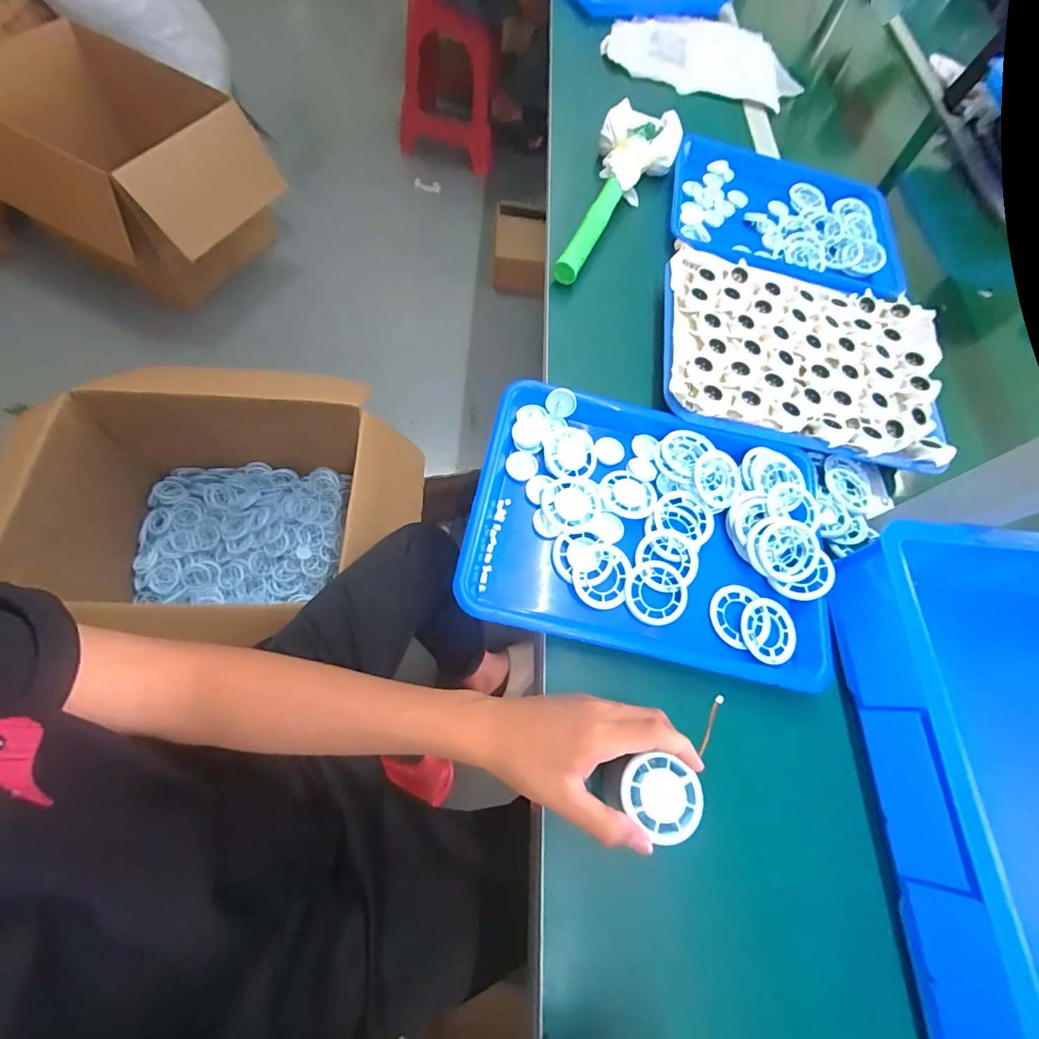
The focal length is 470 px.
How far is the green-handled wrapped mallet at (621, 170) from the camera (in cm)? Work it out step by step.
Edges: (628, 99), (565, 287)
True size ≈ 26.5 cm
Size in the image = √((628 − 565)² + (287 − 99)²) = 198 px
Depth = focal length × true size ÷ size in the image = 470 × 26.5 ÷ 198 = 62.9 cm
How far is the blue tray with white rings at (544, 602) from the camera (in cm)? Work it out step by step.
Edges: (466, 526), (828, 614)
True size ≈ 35.6 cm
Size in the image = √((828 − 466)² + (614 − 526)²) = 373 px
Depth = focal length × true size ÷ size in the image = 470 × 35.6 ÷ 373 = 44.9 cm
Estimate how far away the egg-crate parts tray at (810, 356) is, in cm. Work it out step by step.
Edges: (678, 242), (947, 464)
True size ≈ 40.9 cm
Size in the image = √((947 − 678)² + (464 − 242)²) = 349 px
Depth = focal length × true size ÷ size in the image = 470 × 40.9 ÷ 349 = 55.1 cm
